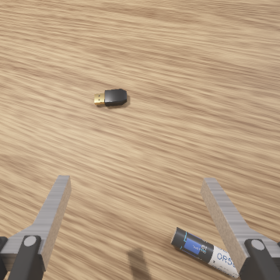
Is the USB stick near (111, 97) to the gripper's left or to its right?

left

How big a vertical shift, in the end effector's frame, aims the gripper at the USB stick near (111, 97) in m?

up 0.018 meters

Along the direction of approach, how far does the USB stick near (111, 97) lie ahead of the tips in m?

0.124 meters

